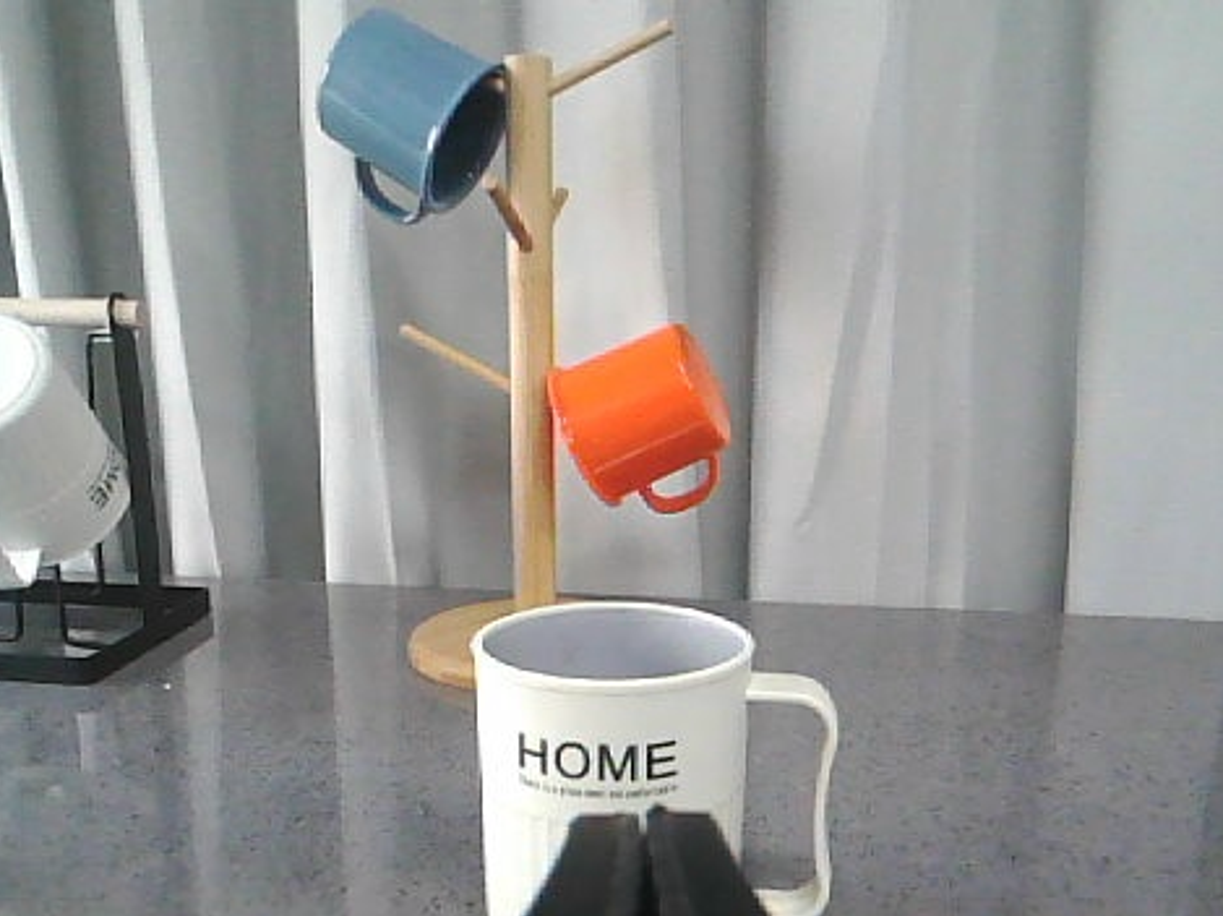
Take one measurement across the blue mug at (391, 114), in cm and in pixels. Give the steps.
Real size ≈ 8.4 cm
Edge pixels: (325, 82), (488, 163)
Size in pixels = √((488 - 325)² + (163 - 82)²) = 182 px
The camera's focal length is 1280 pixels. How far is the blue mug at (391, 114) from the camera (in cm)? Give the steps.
Distance from the camera = focal length · real size / size in pixels = 1280 · 8.4 / 182 = 59.1 cm
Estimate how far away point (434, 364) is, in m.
0.80
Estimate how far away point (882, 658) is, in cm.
66.7
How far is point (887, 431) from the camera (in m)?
0.73
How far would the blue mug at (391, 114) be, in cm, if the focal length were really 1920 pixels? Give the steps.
Distance from the camera = focal length · real size / size in pixels = 1920 · 8.4 / 182 = 88.6 cm
